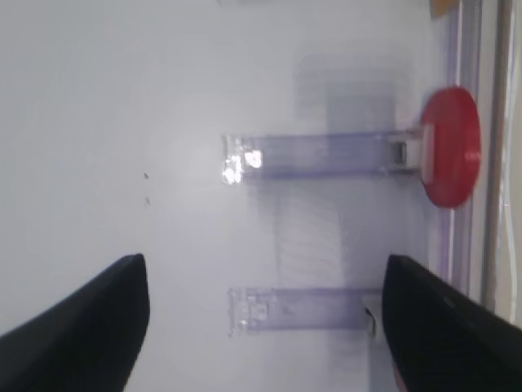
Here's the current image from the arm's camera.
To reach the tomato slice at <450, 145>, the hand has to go right.
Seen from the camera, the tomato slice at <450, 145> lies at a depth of 25.2 centimetres.
